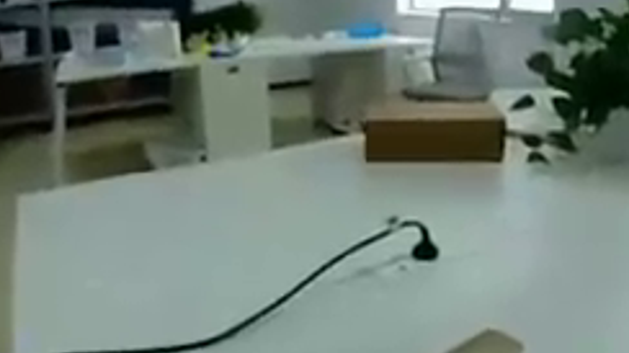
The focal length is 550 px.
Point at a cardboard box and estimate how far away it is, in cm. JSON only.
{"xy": [403, 130], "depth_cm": 111.1}
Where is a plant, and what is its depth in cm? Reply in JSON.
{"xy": [614, 60], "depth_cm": 100.9}
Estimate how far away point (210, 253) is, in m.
0.764
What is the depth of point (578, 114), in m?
1.031
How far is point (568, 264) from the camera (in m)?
0.669
